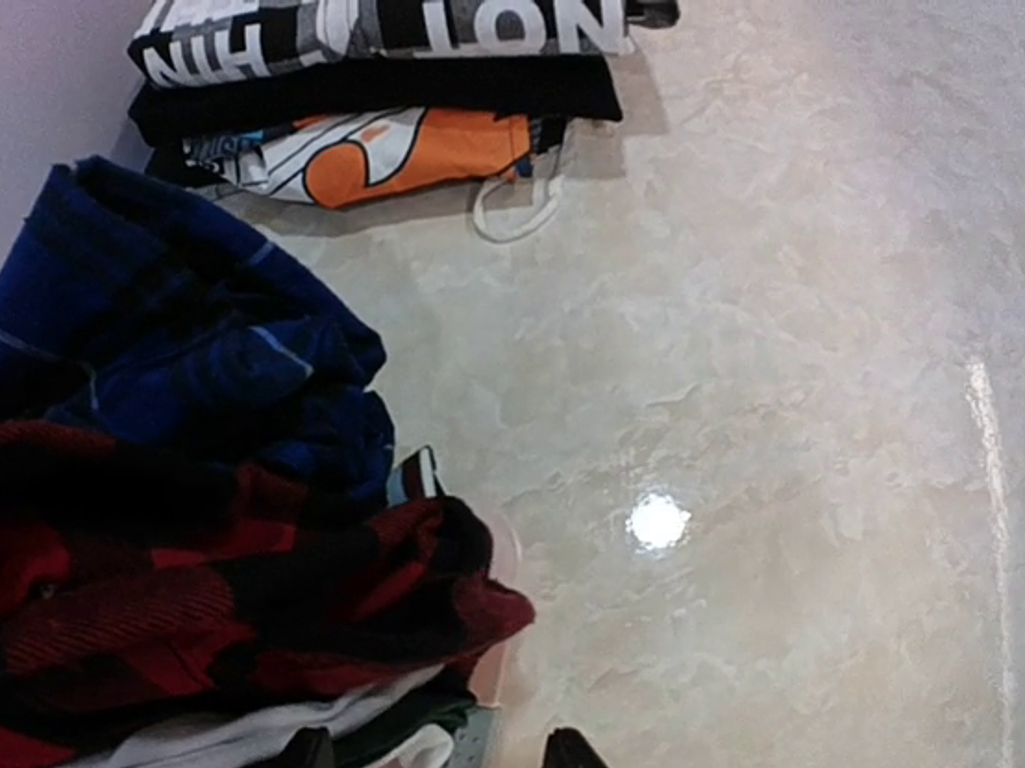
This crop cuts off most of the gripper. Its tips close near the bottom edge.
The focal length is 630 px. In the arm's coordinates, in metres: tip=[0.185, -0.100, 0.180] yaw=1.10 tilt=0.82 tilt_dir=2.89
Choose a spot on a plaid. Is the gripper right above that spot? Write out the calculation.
Plaid: at (63, 587)
Going straight down, the gripper lands at: (531, 697)
Error right in the image ≈ -0.057 m
Error up in the image ≈ 0.024 m
Image right, in the arm's axes = (cos(yaw), sin(yaw)) = (cos(1.10), sin(1.10)) = (0.454, 0.891)
Image up, in the arm's axes = (-sin(yaw), cos(yaw)) = (-0.891, 0.454)
Move = error right × image right + error up × image up = -0.057 × (0.454, 0.891) + 0.024 × (-0.891, 0.454) = (-0.047, -0.040) m
Target = tip + move = (0.185, -0.100) + (-0.047, -0.040) = (0.138, -0.140) m
Length of the move = √((-0.047)² + (-0.040)²) = 0.062 m
Lined up (within 0.02 m)? 0.062 ≥ 0.02, so no
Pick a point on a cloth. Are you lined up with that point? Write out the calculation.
Cloth: at (561, 84)
Going straight down, the gripper lands at: (531, 697)
Error right in the image ≈ 0.040 m
Error up in the image ≈ 0.291 m
Image right, in the arm's axes = (cos(yaw), sin(yaw)) = (cos(1.10), sin(1.10)) = (0.454, 0.891)
Image up, in the arm's axes = (-sin(yaw), cos(yaw)) = (-0.891, 0.454)
Move = error right × image right + error up × image up = 0.040 × (0.454, 0.891) + 0.291 × (-0.891, 0.454) = (-0.241, 0.168) m
Target = tip + move = (0.185, -0.100) + (-0.241, 0.168) = (-0.056, 0.068) m
Length of the move = √((-0.241)² + 0.168²) = 0.294 m
Lined up (within 0.02 m)? 0.294 ≥ 0.02, so no
